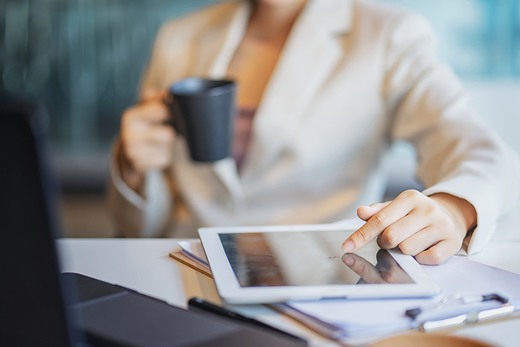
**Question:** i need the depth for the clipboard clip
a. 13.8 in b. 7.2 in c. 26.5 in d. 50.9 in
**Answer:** c

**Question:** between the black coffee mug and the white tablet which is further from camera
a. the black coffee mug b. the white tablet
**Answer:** a

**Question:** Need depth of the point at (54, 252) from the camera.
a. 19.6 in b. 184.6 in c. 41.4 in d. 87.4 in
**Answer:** a

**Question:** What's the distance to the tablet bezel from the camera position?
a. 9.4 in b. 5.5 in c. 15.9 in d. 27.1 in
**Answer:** d

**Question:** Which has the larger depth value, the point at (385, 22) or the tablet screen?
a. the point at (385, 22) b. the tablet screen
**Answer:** a

